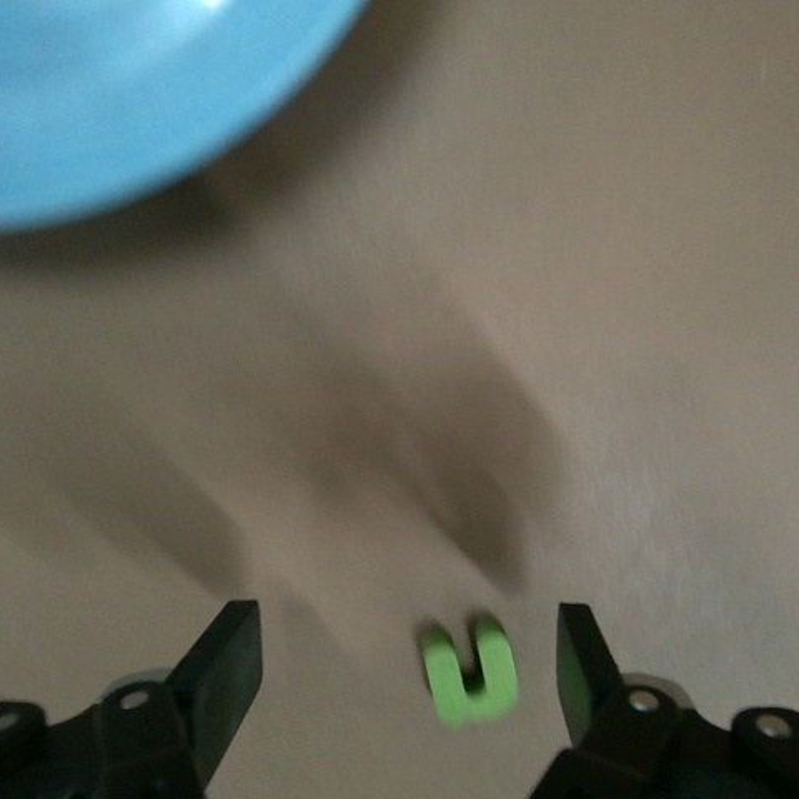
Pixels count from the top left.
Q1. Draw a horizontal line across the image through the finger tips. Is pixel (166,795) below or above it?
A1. In the image, pixel (166,795) is below the finger tips.

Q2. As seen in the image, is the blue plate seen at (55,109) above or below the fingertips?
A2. In the image, the blue plate seen at (55,109) is above the fingertips.

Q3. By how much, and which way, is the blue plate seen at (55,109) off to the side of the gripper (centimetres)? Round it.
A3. Best guess: 7 cm to the left.

